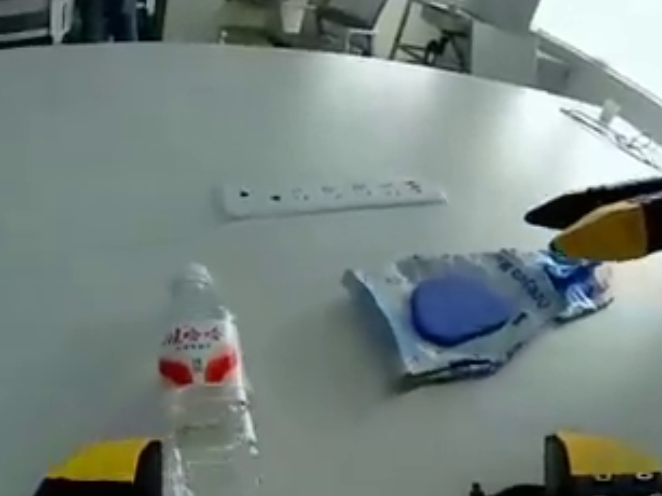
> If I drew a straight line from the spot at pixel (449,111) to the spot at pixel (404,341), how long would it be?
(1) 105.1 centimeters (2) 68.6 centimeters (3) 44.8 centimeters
(2)
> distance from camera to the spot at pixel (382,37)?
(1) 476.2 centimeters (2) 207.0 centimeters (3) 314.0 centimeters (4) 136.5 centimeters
(3)
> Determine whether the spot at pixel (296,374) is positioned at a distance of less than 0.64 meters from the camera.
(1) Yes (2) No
(1)
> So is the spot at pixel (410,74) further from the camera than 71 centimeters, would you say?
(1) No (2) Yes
(2)
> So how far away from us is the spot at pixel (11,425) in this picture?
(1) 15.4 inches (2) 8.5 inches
(2)
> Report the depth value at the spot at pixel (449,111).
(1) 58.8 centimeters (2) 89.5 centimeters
(2)
